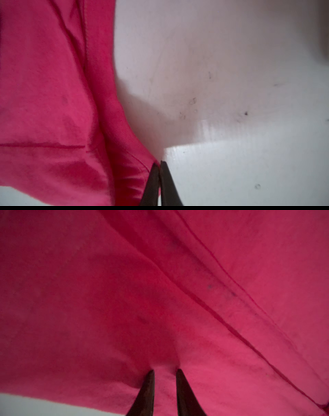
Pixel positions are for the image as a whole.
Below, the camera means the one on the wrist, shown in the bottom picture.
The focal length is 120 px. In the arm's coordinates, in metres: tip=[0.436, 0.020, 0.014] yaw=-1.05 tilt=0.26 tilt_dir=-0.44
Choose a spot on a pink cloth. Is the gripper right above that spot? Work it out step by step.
Pink cloth: pixel (124, 299)
Going straight down, the gripper lands at: (162, 372)
Gap right in the image ≈ -0.025 m
Gap up in the image ≈ 0.061 m
Image right, in the arm's axes = (cos(yaw), sin(yaw)) = (cos(-1.05), sin(-1.05)) = (0.498, -0.867)
Image up, in the arm's axes = (-sin(yaw), cos(yaw)) = (0.867, 0.498)
Move = gap right * image right + gap up * image up = -0.025 * (0.498, -0.867) + 0.061 * (0.867, 0.498) = (0.040, 0.052) m
New position = tip + move = (0.436, 0.020) + (0.040, 0.052) = (0.476, 0.072) m
Distance to move = sqrt(0.040^2 + 0.052^2) = 0.066 m
Lined up (within 0.02 m)? 0.066 >= 0.02, so no
